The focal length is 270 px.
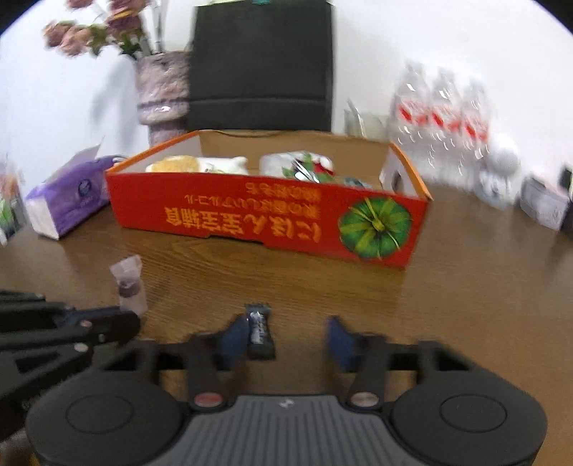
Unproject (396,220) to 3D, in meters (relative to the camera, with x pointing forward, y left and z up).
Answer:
(0.197, -0.085, 0.030)

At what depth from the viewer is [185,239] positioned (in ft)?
0.840

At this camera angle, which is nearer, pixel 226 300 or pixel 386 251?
pixel 226 300

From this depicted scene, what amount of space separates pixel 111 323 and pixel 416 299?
215mm

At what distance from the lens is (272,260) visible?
231 mm

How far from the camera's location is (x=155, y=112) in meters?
0.410

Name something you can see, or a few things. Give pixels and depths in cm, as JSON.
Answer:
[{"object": "dark wrapped snack bar", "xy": [260, 333], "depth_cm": 15.2}, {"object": "box", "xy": [265, 219], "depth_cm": 22.4}]

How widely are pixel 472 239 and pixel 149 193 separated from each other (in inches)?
14.62

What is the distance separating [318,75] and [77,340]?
0.414 metres

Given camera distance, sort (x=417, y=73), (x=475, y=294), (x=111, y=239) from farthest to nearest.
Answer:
1. (x=417, y=73)
2. (x=111, y=239)
3. (x=475, y=294)

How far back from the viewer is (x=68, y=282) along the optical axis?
0.644 feet

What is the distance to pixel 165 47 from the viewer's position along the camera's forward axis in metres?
0.430

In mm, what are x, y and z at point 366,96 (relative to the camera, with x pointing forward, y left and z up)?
(422, -150, 306)

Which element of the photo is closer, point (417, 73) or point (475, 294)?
point (475, 294)

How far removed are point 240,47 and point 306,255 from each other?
37.0 cm

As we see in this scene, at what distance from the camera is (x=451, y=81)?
0.324 meters

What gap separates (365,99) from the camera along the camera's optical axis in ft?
1.399

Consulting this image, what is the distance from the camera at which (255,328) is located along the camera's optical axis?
15.5 cm
